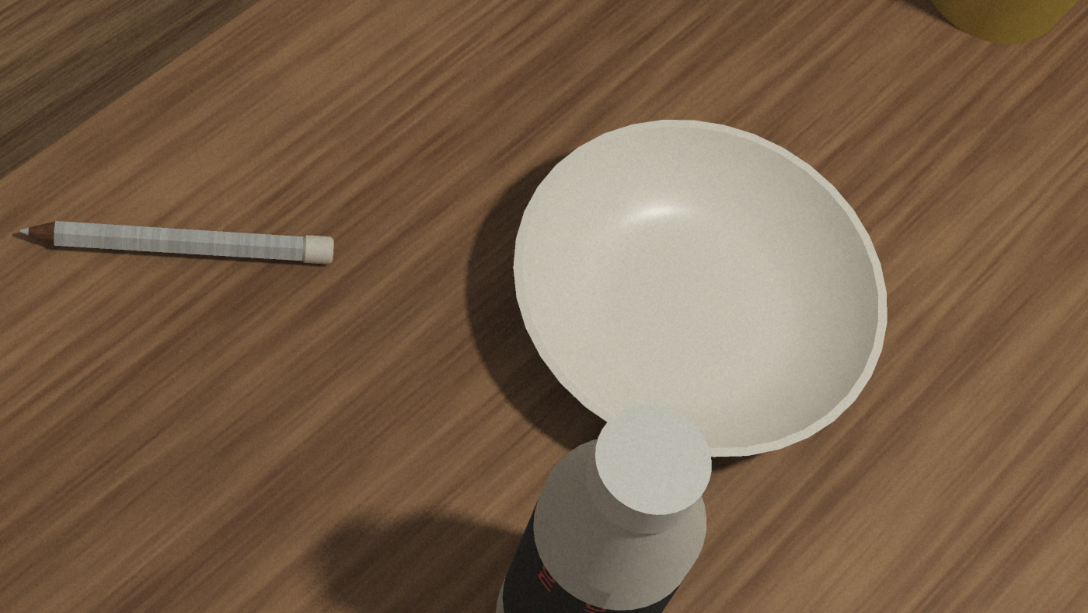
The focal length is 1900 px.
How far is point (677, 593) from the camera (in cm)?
59.5
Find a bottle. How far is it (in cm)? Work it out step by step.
Location: (615, 520)
Edges: (541, 493), (696, 559)
Size in pixels = sqrt((696 - 541)**2 + (559 - 493)**2) = 168 px
True size ~ 4.5 cm
Distance from the camera = focal length * true size / size in pixels = 1900 * 4.5 / 168 = 50.9 cm
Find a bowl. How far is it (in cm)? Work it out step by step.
Location: (701, 283)
Edges: (520, 225), (882, 344)
Size in pixels = sqrt((882 - 520)**2 + (344 - 225)**2) = 381 px
True size ~ 12.4 cm
Distance from the camera = focal length * true size / size in pixels = 1900 * 12.4 / 381 = 61.8 cm
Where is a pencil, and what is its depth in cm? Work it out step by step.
Location: (185, 241)
Edges: (20, 231), (333, 250)
Size in pixels = sqrt((333 - 20)**2 + (250 - 231)**2) = 314 px
True size ~ 10.0 cm
Distance from the camera = focal length * true size / size in pixels = 1900 * 10.0 / 314 = 60.5 cm
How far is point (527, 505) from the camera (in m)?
0.601
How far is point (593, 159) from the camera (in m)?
0.639
